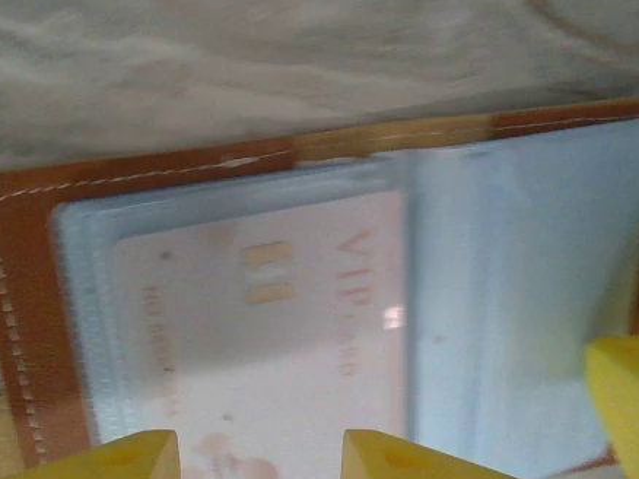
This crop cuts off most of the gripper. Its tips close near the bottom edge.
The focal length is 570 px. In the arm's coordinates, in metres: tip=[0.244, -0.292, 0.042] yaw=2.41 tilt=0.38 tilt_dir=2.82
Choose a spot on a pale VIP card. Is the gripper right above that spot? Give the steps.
Pale VIP card: pixel (263, 322)
Where the gripper would land: (222, 396)
Error right in the image ≈ 0.009 m
Error up in the image ≈ 0.014 m
Image right, in the arm's axes = (cos(yaw), sin(yaw)) = (cos(2.41), sin(2.41)) = (-0.744, 0.668)
Image up, in the arm's axes = (-sin(yaw), cos(yaw)) = (-0.668, -0.744)
Move = error right · image right + error up · image up = 0.009 · (-0.744, 0.668) + 0.014 · (-0.668, -0.744) = (-0.016, -0.004) m
Target = tip + move = (0.244, -0.292) + (-0.016, -0.004) = (0.228, -0.296) m
Length of the move = √((-0.016)² + (-0.004)²) = 0.016 m
Lined up (within 0.02 m)? 0.016 < 0.02, so yes
